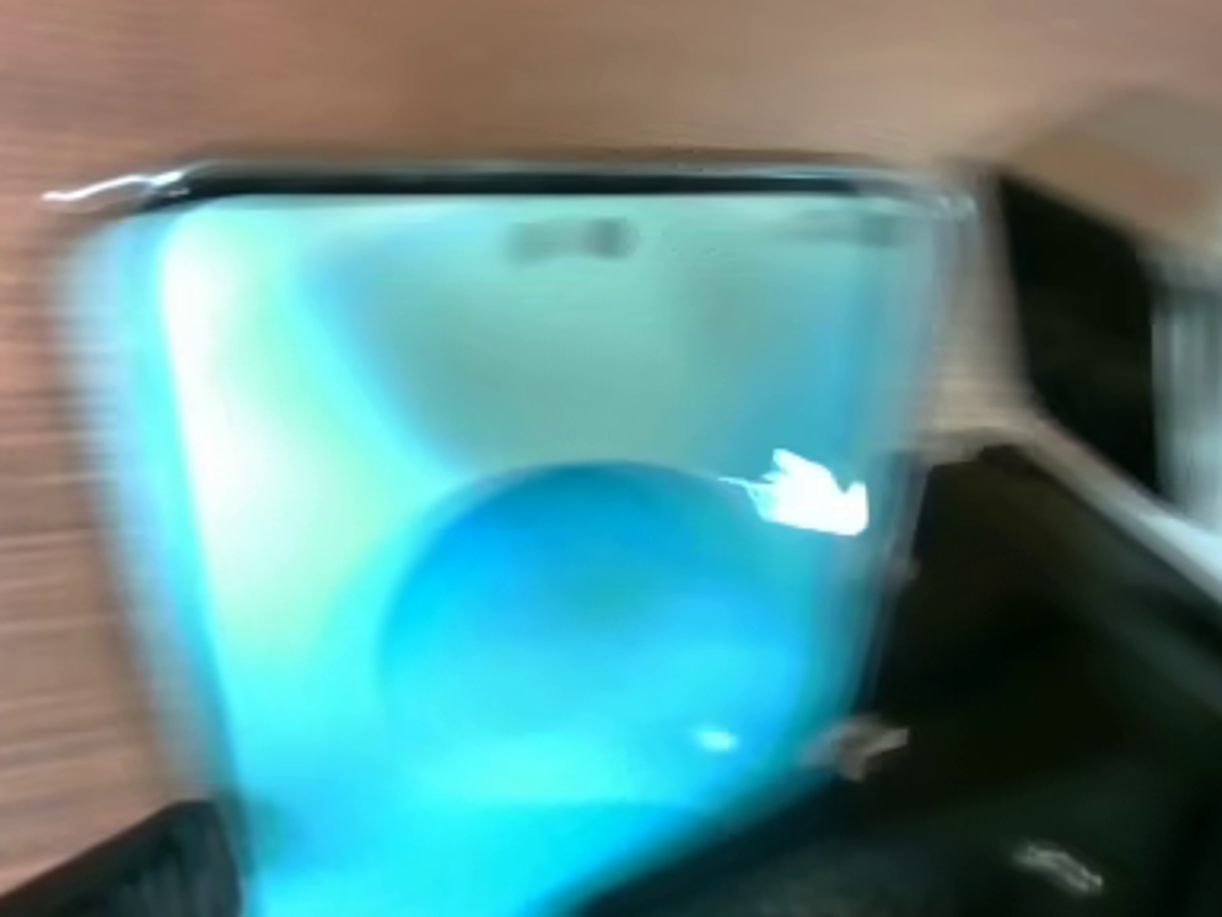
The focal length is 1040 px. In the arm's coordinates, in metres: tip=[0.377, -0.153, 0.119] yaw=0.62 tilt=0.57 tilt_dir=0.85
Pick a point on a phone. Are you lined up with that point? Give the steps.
Phone: at (507, 396)
Where the gripper would land: (625, 756)
Gap right in the image ≈ -0.012 m
Gap up in the image ≈ 0.042 m
Image right, in the arm's axes = (cos(yaw), sin(yaw)) = (cos(0.62), sin(0.62)) = (0.814, 0.581)
Image up, in the arm's axes = (-sin(yaw), cos(yaw)) = (-0.581, 0.814)
Move = gap right × image right + gap up × image up = -0.012 × (0.814, 0.581) + 0.042 × (-0.581, 0.814) = (-0.034, 0.027) m
Goal = tip + move = (0.377, -0.153) + (-0.034, 0.027) = (0.343, -0.126) m
Length of the move = √((-0.034)² + 0.027²) = 0.043 m
Lined up (within 0.02 m)? 0.043 ≥ 0.02, so no
